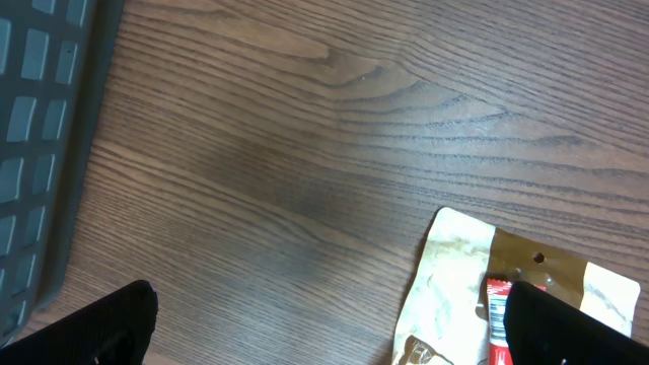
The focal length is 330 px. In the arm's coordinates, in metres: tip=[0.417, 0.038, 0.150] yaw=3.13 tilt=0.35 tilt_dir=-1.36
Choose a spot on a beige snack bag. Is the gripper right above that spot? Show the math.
Beige snack bag: pixel (474, 252)
Going straight down, the gripper lands at: (341, 205)
Error right in the picture ≈ 0.097 m
Error up in the picture ≈ -0.033 m
Picture right, in the arm's axes = (cos(yaw), sin(yaw)) = (cos(3.13), sin(3.13)) = (-1.000, 0.012)
Picture up, in the arm's axes = (-sin(yaw), cos(yaw)) = (-0.012, -1.000)
Move = error right × picture right + error up × picture up = 0.097 × (-1.000, 0.012) + (-0.033) × (-0.012, -1.000) = (-0.097, 0.034) m
New position = tip + move = (0.417, 0.038) + (-0.097, 0.034) = (0.320, 0.072) m
Length of the move = √((-0.097)² + 0.034²) = 0.103 m
Lined up (within 0.02 m)? 0.103 ≥ 0.02, so no
